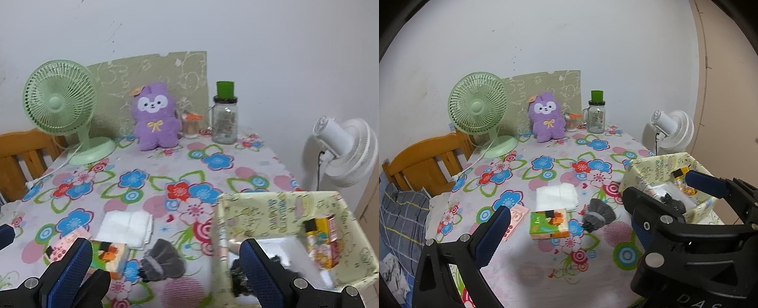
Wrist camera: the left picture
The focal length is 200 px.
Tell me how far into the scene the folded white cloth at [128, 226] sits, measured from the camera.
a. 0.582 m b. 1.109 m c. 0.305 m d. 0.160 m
c.
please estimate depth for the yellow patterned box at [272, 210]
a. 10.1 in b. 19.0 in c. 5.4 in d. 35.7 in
a.
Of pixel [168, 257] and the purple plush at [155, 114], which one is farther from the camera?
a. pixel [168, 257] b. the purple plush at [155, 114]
b.
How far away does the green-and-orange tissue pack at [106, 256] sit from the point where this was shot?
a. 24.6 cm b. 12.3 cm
a.
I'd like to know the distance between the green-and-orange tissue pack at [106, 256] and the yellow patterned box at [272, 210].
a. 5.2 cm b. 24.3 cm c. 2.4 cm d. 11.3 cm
b.
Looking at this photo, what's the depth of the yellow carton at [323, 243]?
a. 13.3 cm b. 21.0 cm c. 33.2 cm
b.
